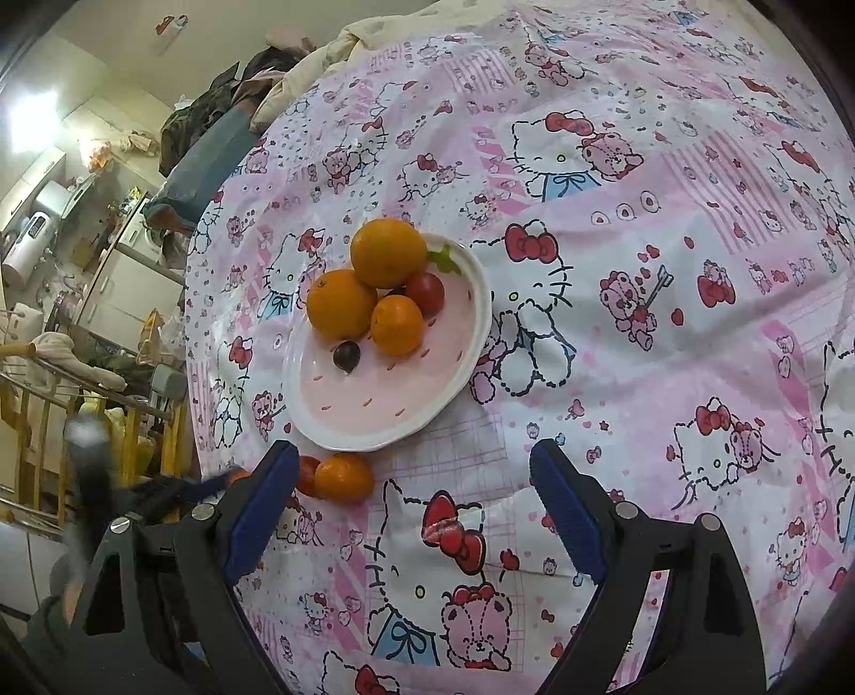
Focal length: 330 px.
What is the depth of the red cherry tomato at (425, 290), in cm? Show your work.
Physical span ~ 3.5 cm
Edges: (412, 275), (440, 309)
Span in the image = sqrt((440 - 412)**2 + (309 - 275)**2) = 44 px
Depth = focal length * physical span / span in the image = 330 * 3.5 / 44 = 26.2 cm
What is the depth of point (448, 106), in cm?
30.6
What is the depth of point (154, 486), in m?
0.182
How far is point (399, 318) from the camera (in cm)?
23.7
